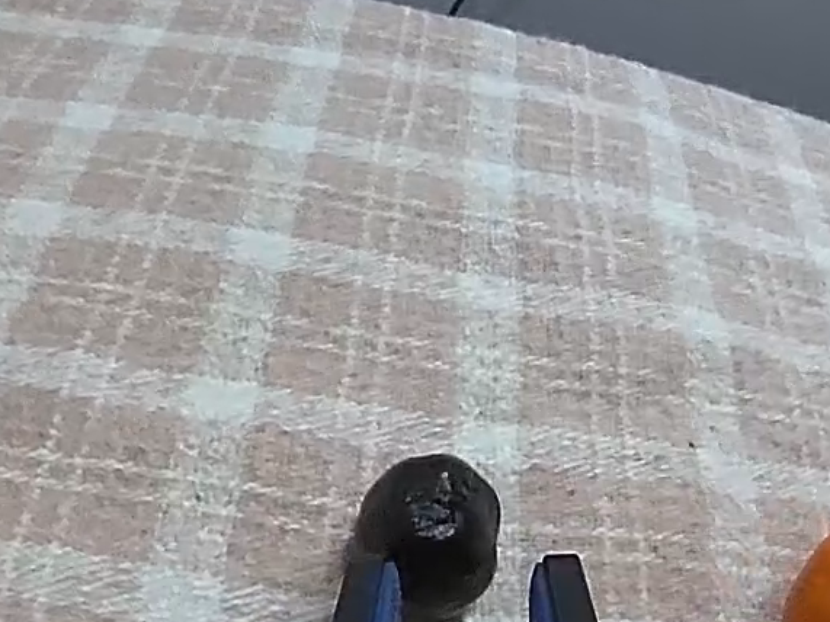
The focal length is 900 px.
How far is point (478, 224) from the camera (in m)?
0.200
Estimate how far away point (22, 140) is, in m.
0.181
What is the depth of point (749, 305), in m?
0.209
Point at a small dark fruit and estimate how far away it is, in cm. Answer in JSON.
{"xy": [429, 513], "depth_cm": 12.6}
